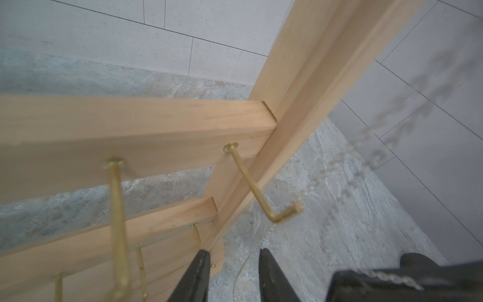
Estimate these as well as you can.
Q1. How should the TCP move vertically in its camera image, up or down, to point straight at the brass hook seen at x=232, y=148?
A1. Up

